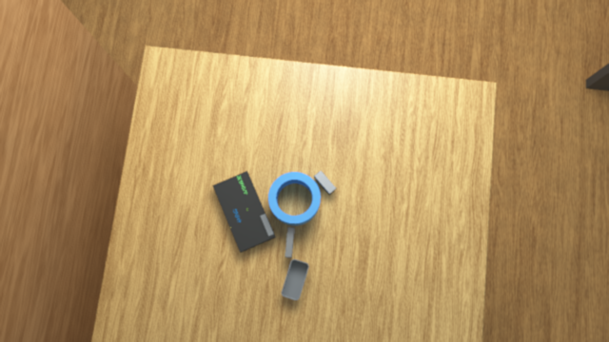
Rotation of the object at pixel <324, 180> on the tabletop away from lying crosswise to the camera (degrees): 50 degrees
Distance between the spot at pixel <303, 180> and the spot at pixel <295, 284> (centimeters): 21.8 cm
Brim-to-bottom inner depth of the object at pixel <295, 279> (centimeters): 1.9 cm
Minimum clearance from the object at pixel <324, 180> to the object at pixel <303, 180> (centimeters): 1.0 cm
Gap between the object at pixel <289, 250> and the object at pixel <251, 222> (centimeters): 2.4 cm
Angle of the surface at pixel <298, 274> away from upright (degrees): 90 degrees
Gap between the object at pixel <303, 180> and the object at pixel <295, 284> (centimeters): 7.1 cm
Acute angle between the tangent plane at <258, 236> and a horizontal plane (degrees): 0 degrees
